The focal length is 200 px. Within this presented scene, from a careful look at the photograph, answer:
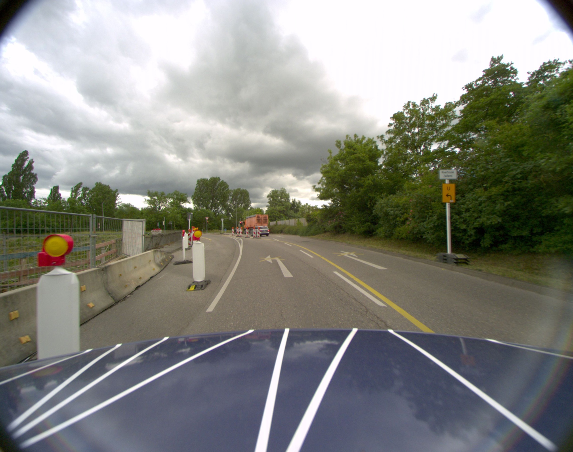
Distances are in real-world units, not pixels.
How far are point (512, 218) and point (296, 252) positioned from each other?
9.12 m

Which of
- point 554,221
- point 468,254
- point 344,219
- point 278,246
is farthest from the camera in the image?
point 344,219

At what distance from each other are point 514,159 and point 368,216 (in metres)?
9.08

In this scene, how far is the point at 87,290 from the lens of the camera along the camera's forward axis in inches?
152

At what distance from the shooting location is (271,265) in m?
8.69

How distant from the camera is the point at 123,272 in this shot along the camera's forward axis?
5.28m

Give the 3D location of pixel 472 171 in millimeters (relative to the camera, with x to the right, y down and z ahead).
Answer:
(6408, -1979, 6962)

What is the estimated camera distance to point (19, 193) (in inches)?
2638

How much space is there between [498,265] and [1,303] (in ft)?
43.4

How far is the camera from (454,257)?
8.16m

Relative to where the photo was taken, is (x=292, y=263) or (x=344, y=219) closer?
(x=292, y=263)

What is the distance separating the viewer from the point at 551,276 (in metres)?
5.07

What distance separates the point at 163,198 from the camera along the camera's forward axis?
74.0 metres

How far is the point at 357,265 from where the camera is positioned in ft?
26.2

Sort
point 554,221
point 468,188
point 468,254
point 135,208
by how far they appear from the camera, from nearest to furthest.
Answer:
point 554,221
point 468,188
point 468,254
point 135,208

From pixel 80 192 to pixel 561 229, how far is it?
102065 millimetres

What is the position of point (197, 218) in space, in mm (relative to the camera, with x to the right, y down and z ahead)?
(-33242, -3456, 74437)

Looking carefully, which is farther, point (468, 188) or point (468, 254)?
point (468, 254)

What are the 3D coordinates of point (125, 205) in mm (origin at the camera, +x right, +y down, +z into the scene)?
(-46669, -6488, 57933)

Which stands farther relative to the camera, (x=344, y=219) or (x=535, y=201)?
(x=344, y=219)

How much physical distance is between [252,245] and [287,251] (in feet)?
17.3

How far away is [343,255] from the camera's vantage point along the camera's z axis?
425 inches

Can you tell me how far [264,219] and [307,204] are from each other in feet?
35.9
